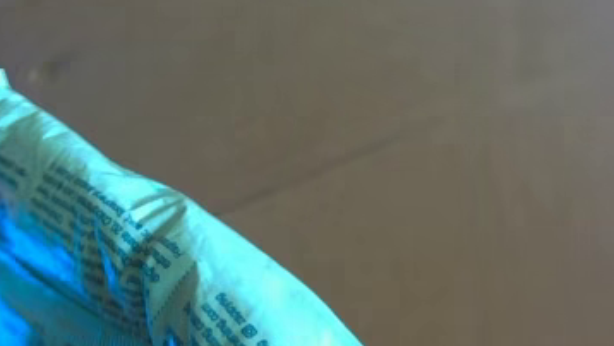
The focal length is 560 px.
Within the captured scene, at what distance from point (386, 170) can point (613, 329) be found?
180 millimetres

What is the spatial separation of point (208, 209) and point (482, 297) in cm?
16.1

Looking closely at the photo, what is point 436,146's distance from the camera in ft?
0.911

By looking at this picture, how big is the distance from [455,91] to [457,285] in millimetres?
110

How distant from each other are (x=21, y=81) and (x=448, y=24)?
0.189 metres

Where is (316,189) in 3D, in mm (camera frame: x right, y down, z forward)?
(4, 8, 277)

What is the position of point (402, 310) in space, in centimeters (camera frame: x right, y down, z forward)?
(5.2, 7.7, 31.6)

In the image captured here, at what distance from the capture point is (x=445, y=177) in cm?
28.5

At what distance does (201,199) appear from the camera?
270 millimetres

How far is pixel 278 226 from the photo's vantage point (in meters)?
0.283

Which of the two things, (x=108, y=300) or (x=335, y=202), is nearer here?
(x=108, y=300)

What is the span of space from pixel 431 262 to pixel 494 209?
0.042 metres

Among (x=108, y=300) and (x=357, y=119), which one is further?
(x=357, y=119)

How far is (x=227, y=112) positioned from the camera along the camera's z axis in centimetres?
25.4

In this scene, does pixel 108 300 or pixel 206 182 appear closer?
pixel 108 300

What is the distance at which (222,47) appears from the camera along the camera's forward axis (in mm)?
242

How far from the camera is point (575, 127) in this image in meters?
0.285

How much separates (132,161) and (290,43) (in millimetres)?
91

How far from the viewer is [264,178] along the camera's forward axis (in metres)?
0.270

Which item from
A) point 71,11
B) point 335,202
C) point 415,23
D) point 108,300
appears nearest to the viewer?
point 108,300

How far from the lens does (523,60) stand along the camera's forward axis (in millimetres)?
267

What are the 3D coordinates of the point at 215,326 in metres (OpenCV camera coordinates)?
(-0.013, 0.022, 0.077)

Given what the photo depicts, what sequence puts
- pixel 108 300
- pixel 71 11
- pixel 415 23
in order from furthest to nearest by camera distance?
1. pixel 415 23
2. pixel 71 11
3. pixel 108 300
